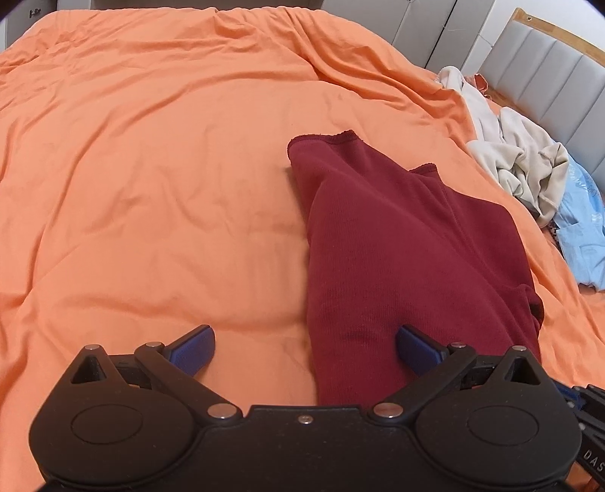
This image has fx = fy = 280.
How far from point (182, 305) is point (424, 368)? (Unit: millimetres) ~151 millimetres
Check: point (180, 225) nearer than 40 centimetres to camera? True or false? true
